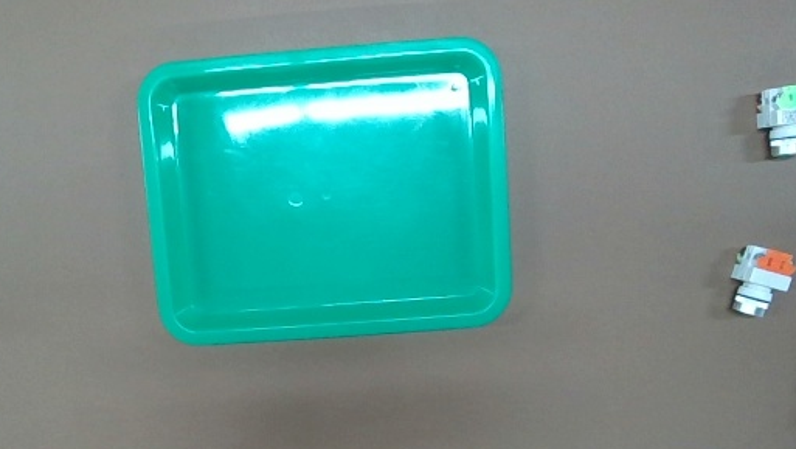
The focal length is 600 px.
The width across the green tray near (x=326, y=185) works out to 13.0 inches.
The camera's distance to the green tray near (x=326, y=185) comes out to 22.8 inches.
